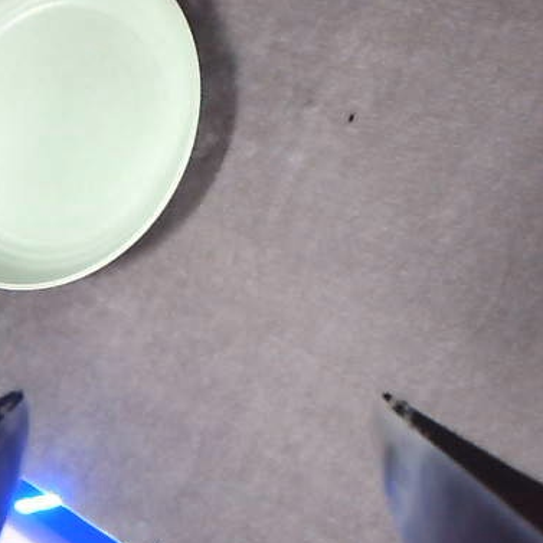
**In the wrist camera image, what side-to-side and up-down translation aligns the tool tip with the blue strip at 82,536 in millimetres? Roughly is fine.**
Left by 71 mm; down by 187 mm

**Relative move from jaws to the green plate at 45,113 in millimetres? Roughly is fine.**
Left by 100 mm; up by 26 mm; forward by 296 mm

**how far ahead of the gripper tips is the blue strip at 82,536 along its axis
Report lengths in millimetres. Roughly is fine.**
179 mm

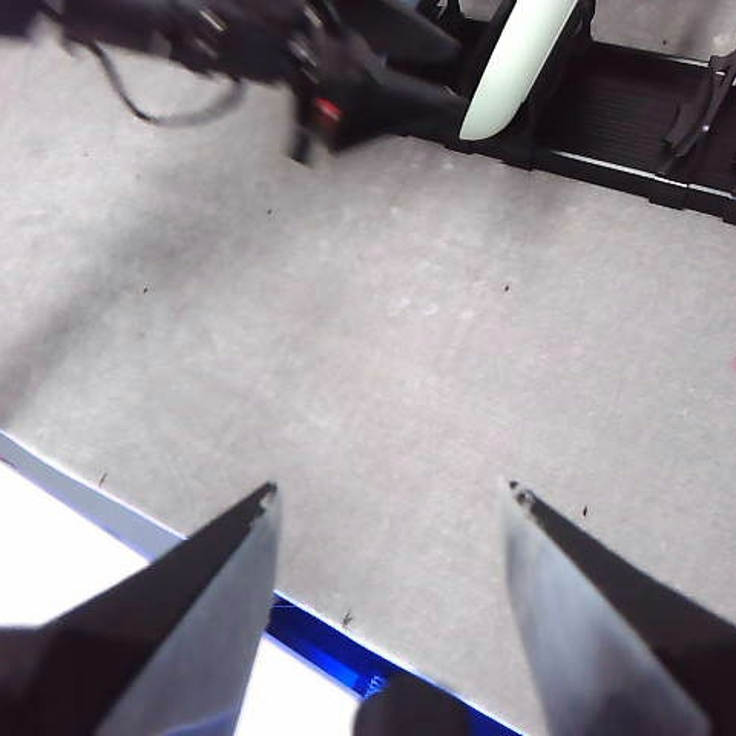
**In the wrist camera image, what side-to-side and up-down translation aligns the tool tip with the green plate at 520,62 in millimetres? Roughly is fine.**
Right by 67 mm; up by 91 mm

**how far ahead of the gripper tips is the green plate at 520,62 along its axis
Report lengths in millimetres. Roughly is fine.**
327 mm

